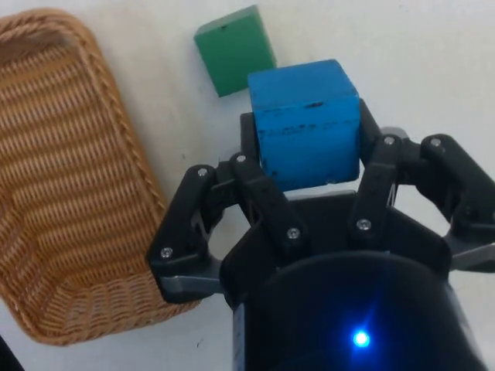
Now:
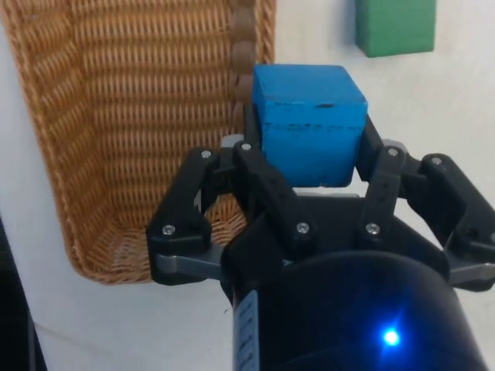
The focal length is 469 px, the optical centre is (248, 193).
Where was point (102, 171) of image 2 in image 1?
[38, 244]
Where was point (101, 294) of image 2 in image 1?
[81, 349]
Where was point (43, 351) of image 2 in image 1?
out of view
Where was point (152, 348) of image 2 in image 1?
out of view
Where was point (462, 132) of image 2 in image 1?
hidden
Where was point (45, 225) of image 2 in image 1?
hidden
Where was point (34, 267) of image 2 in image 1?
[16, 335]
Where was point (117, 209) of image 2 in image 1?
[62, 274]
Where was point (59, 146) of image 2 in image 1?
out of view
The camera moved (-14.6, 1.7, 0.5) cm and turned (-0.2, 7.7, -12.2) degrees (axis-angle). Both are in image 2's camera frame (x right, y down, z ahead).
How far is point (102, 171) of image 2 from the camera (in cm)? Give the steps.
Match in image 1: (38, 244)
Lens distortion: small
With the camera's turn undone = (38, 244) rotated by (0.2, -7.7, 12.2) degrees = (-49, 190)
Parallax in x = -49 - 102 = -151 px
Pixels from centre = -49 - 248 = -297 px
Depth = (focal length * move right - pixels from centre * move ahead) / parallax = (469 * (-14.6) - (-297) * 0.5) / (-151) = (-6847.4 - (-148.5)) / (-151) = -6698.9 / (-151) = 44.4 cm
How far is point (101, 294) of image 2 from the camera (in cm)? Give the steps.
Match in image 1: (81, 349)
Lens distortion: small
With the camera's turn undone = (81, 349) rotated by (0.2, -7.7, 12.2) degrees = (-25, 309)
Parallax in x = -25 - 101 = -126 px
Pixels from centre = -25 - 248 = -273 px
Depth = (focal length * move right - pixels from centre * move ahead) / parallax = (469 * (-14.6) - (-273) * 0.5) / (-126) = (-6847.4 - (-136.5)) / (-126) = -6710.9 / (-126) = 53.3 cm
